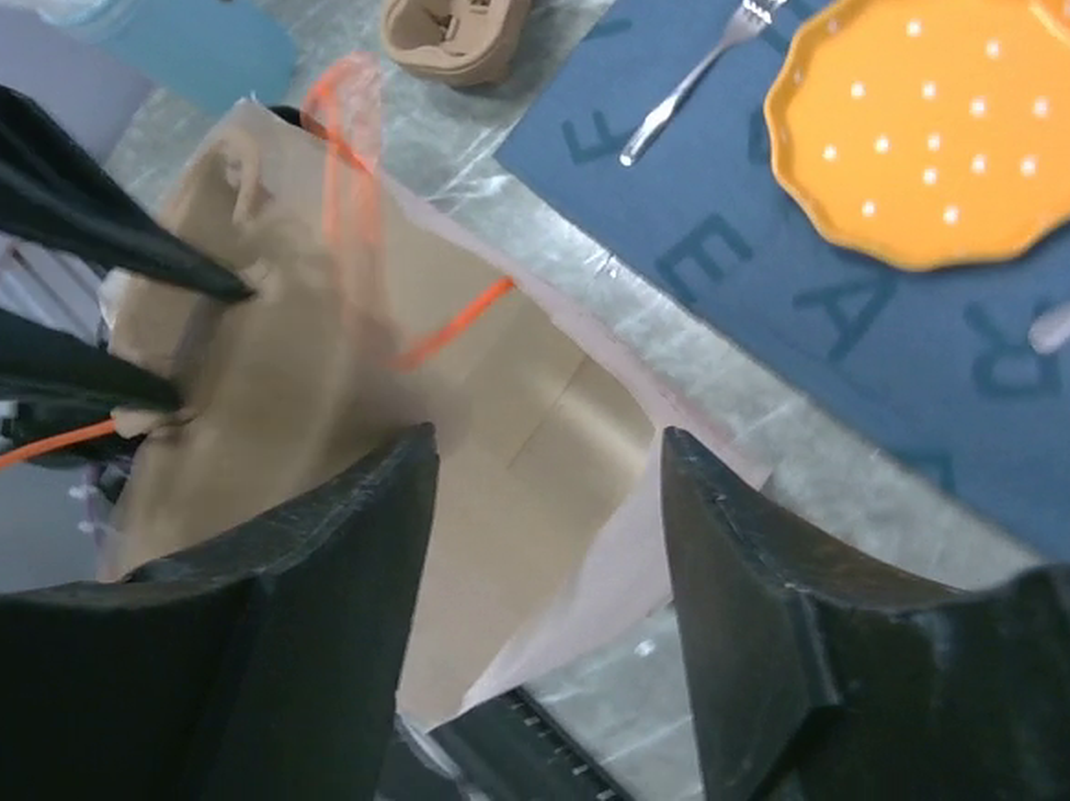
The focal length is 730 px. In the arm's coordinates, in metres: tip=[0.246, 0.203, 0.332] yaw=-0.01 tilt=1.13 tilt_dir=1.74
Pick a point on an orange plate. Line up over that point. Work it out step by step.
Orange plate: pixel (951, 112)
Where the gripper would land: (749, 494)
Offset right in the image ≈ 0.133 m
Offset up in the image ≈ 0.224 m
Image right, in the arm's axes = (cos(yaw), sin(yaw)) = (cos(-0.01), sin(-0.01)) = (1.000, -0.010)
Image up, in the arm's axes = (-sin(yaw), cos(yaw)) = (0.010, 1.000)
Move = offset right · image right + offset up · image up = 0.133 · (1.000, -0.010) + 0.224 · (0.010, 1.000) = (0.135, 0.223) m
Target = tip + move = (0.246, 0.203) + (0.135, 0.223) = (0.381, 0.426) m
Length of the move = √(0.135² + 0.223²) = 0.261 m
Lined up to begin with (within 0.02 m)? 0.261 ≥ 0.02, so no
